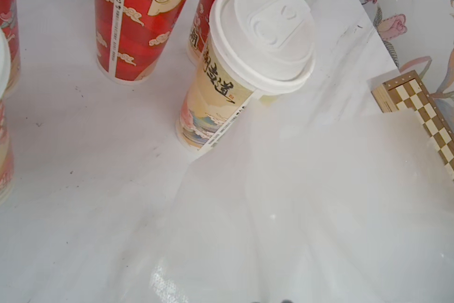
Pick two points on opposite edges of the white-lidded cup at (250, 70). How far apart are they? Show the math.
True size ≈ 7.9 cm
Edge pixels: (202, 56), (301, 86)
Size in pixels = sqrt((301 - 202)^2 + (86 - 56)^2) = 103 px
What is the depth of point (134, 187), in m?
0.314
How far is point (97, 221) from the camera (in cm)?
28.8
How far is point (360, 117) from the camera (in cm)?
52.4
